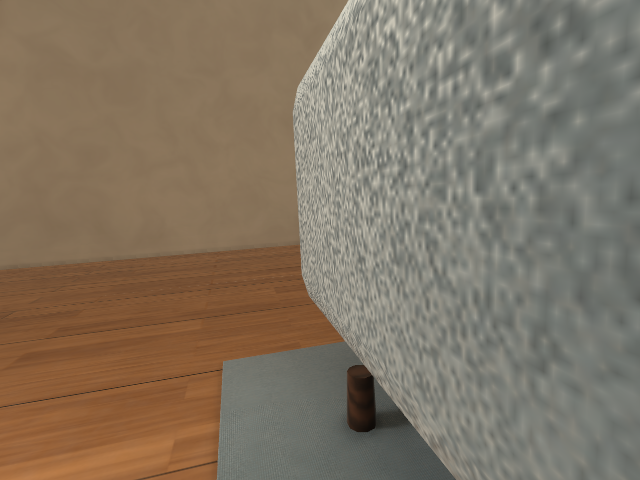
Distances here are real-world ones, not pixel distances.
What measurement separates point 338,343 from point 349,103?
992 mm

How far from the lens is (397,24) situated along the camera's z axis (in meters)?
0.229

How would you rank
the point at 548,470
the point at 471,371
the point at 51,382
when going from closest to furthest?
the point at 548,470, the point at 471,371, the point at 51,382

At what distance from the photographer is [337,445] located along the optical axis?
70.2 cm

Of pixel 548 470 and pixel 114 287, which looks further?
pixel 114 287

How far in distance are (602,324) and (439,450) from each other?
0.173 m

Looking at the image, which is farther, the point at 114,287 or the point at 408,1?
the point at 114,287

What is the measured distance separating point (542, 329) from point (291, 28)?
4004 mm

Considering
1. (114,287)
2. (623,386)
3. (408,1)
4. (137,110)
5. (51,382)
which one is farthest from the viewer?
(137,110)

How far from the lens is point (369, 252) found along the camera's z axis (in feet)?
1.015

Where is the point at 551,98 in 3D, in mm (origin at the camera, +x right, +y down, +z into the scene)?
(88, -54, 126)

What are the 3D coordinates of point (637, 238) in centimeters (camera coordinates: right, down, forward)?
(9.8, 0.0, 10.3)

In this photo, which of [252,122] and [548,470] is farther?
[252,122]

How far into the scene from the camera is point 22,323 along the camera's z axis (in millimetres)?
1588

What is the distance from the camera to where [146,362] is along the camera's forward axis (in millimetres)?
1139

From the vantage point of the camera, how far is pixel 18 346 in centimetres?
132.3

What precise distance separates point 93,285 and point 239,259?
3.624ft

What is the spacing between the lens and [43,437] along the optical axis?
0.790 meters

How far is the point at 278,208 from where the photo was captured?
3625mm

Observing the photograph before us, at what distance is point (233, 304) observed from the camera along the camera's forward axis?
5.650 ft

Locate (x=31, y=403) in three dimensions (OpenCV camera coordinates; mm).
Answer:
(-809, 458, 931)

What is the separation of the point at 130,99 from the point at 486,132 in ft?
12.314

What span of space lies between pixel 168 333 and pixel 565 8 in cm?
152.8
